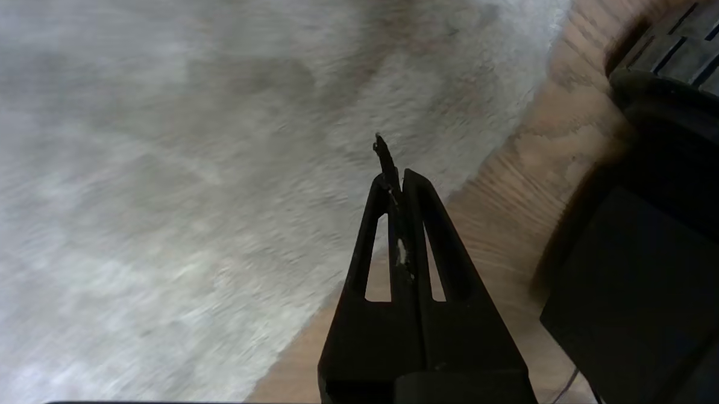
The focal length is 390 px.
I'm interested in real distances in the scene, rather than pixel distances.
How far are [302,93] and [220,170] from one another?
6.6 cm

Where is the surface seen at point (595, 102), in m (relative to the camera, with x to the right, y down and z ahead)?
(0.200, -0.084, 0.322)

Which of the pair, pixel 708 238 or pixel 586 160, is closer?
pixel 708 238

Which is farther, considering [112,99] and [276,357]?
[276,357]

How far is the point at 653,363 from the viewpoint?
282 mm

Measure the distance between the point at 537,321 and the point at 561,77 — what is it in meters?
0.339

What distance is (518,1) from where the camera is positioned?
24.0 cm

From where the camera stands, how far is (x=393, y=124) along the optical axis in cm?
25.7

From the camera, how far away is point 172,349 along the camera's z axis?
275 mm

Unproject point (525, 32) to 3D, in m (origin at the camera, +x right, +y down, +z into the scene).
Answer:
(0.112, -0.114, 0.257)

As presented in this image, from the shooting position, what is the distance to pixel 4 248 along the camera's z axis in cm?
19.8

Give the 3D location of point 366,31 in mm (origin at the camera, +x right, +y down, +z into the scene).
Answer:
(4, -94, 213)

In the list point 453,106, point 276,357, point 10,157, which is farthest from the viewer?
point 276,357

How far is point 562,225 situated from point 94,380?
0.430 metres

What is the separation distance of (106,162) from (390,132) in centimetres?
16.2

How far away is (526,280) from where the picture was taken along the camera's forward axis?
0.442m

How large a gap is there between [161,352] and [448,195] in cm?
24.3

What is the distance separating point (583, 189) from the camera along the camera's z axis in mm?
381

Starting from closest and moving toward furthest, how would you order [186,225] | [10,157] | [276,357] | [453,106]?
[10,157], [186,225], [453,106], [276,357]

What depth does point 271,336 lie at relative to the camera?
313mm

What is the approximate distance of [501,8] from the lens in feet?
0.781

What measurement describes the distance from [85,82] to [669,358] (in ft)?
1.291
